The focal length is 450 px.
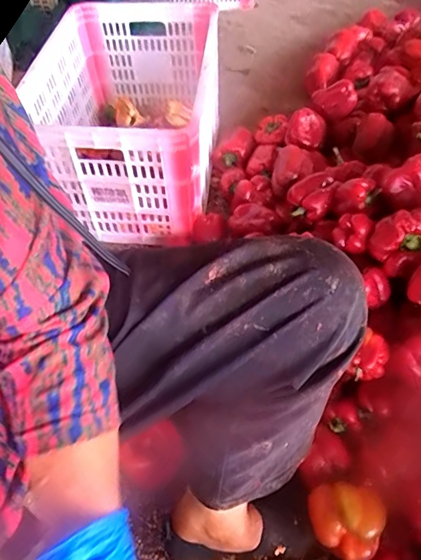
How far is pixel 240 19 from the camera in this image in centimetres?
152.2

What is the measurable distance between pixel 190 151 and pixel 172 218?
0.162 m

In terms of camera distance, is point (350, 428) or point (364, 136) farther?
point (364, 136)

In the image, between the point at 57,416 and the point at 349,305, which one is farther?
the point at 349,305

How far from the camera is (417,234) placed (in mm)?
688

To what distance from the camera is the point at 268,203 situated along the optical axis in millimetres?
923

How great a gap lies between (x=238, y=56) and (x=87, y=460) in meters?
1.373

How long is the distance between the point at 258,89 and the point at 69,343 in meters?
1.178

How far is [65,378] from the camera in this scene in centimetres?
31.3

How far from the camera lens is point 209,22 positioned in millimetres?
1014

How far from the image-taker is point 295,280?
0.362 meters

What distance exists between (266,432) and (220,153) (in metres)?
0.781

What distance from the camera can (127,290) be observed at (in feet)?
1.303

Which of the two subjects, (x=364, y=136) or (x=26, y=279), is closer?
(x=26, y=279)

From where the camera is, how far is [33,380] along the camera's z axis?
12.56 inches

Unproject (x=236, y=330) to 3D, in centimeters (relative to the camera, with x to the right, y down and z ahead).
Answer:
(2.1, 4.1, 37.2)

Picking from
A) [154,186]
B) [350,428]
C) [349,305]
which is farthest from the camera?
[154,186]

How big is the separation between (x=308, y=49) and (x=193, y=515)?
131.6 centimetres

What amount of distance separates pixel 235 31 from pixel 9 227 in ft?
4.747

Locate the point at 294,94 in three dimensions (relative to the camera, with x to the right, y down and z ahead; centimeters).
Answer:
(22.2, -49.3, 121.5)

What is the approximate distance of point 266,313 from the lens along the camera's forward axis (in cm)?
36.8

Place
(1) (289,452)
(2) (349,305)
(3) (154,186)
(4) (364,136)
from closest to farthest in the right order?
(2) (349,305) < (1) (289,452) < (3) (154,186) < (4) (364,136)

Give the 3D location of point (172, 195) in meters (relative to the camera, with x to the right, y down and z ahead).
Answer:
(-0.073, -0.162, 0.867)
